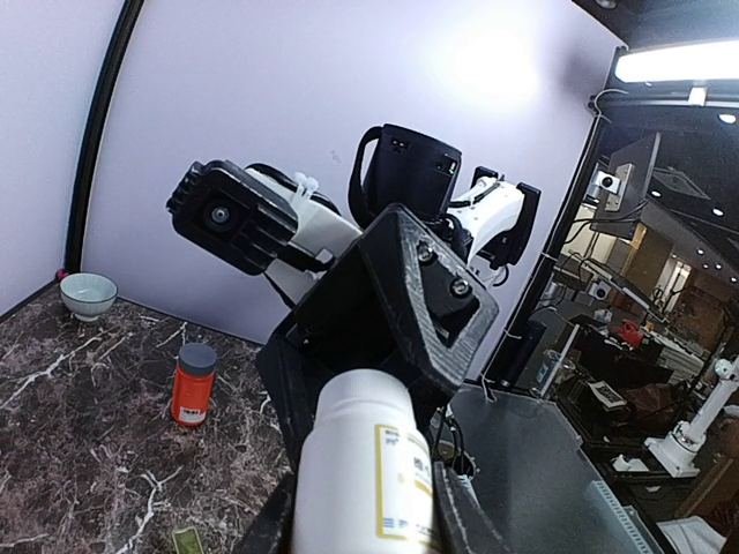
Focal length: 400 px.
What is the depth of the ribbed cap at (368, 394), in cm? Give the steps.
Physical size ≈ 2.5 cm
Edges: (319, 397), (408, 393)
Size in pixels = sqrt((408 - 319)^2 + (397 - 393)^2) = 89 px
Depth = focal length * physical size / size in pixels = 400 * 2.5 / 89 = 11.2 cm
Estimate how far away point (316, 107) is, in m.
0.694
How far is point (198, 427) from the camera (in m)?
0.499
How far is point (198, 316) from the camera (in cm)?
81.4
